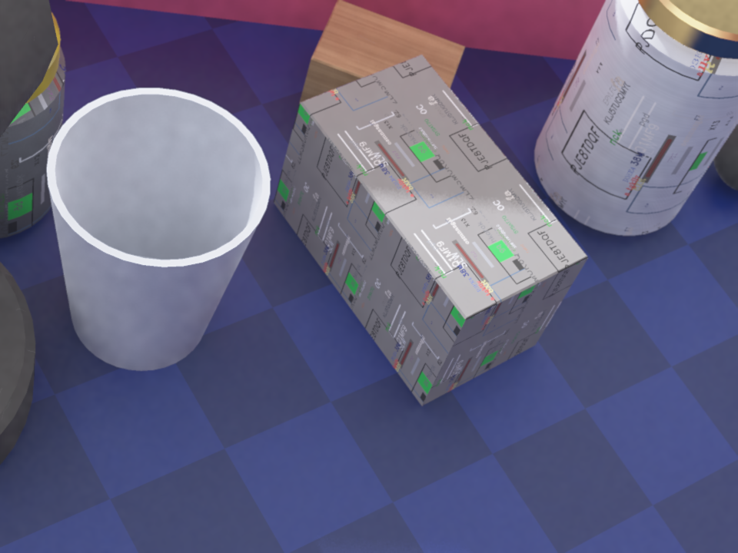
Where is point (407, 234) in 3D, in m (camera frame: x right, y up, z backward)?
(0.016, 0.017, -0.596)

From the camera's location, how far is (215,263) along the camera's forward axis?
0.544 metres

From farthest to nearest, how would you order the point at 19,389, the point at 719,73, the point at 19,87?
the point at 719,73 > the point at 19,389 > the point at 19,87

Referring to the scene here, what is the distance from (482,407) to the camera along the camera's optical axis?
64.8 centimetres

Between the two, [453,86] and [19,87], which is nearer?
[19,87]

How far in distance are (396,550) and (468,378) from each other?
0.296 ft

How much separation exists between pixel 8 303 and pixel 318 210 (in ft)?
0.476

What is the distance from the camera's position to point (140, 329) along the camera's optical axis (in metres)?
0.582

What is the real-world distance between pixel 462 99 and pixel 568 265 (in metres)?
0.170

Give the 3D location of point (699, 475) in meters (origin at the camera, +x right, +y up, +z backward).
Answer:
(0.150, -0.090, -0.652)

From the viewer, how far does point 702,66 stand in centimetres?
61.1

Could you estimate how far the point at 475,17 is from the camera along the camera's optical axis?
2.455 ft

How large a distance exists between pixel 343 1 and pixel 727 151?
20.8 centimetres

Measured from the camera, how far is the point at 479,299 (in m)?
0.586

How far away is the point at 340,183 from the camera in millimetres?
621

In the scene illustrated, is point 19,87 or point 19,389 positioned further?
point 19,389

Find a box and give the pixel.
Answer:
(423, 226)

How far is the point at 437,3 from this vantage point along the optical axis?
0.739 m
